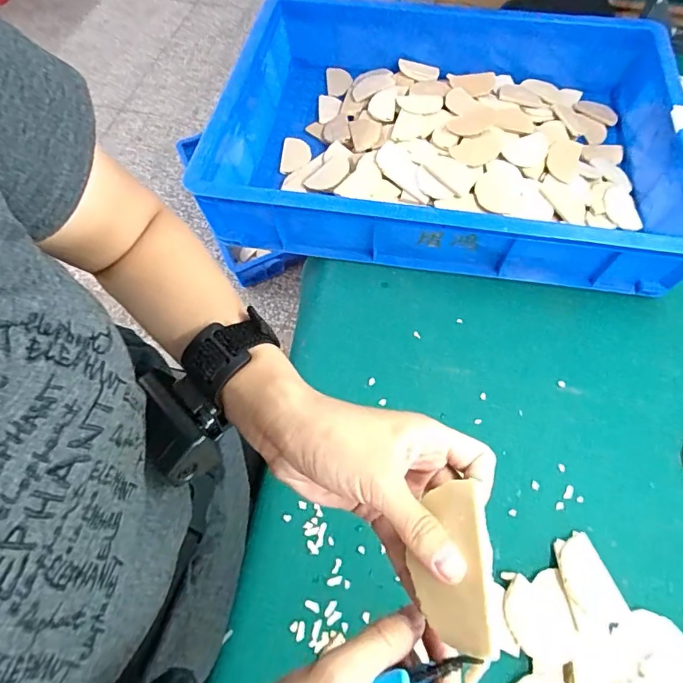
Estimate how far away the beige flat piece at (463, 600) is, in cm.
22.1
